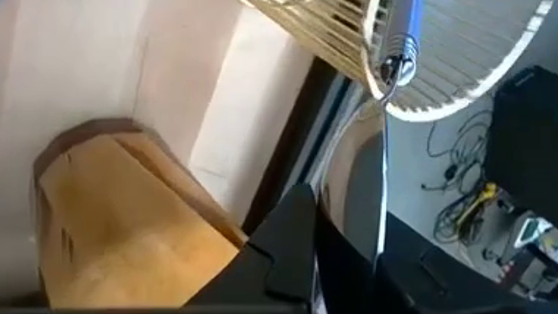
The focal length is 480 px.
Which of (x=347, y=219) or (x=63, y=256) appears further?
(x=63, y=256)

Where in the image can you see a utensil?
(398,30)

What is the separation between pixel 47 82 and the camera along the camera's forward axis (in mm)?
190

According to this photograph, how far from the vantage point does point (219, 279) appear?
66 mm

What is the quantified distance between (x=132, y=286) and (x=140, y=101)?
9.1 centimetres

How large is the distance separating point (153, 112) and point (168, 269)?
0.089m

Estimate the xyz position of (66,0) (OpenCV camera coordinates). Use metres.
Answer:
(-0.078, -0.058, 0.176)

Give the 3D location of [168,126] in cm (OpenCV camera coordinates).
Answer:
(-5.4, -1.5, 23.4)

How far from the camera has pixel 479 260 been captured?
3.185 metres

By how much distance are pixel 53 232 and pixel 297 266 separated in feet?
0.455

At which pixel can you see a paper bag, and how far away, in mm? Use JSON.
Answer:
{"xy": [116, 242], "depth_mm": 164}

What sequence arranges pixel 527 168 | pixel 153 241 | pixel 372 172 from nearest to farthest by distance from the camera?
pixel 372 172
pixel 153 241
pixel 527 168

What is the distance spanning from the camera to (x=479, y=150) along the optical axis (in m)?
2.383

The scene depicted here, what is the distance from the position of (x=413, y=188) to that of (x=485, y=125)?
1.500 feet

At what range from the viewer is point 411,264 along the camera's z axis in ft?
0.231

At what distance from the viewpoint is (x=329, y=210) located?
0.088 m

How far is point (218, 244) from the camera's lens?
0.557 ft

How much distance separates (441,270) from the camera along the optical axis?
0.068m

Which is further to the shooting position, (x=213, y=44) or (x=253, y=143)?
(x=253, y=143)
